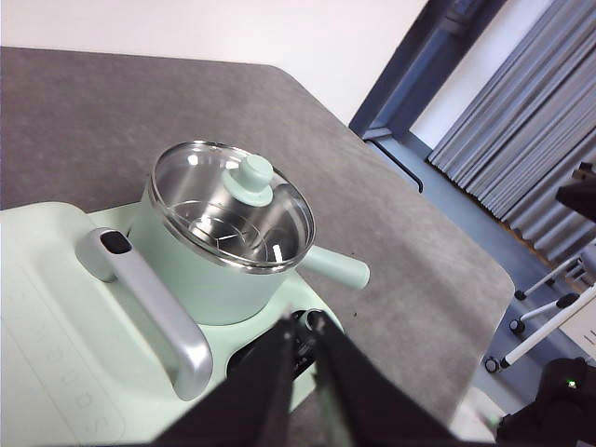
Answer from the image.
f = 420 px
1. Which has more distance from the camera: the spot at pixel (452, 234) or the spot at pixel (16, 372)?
The spot at pixel (452, 234).
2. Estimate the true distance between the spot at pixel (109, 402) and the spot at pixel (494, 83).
345.9 cm.
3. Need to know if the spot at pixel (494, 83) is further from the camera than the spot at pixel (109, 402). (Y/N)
Y.
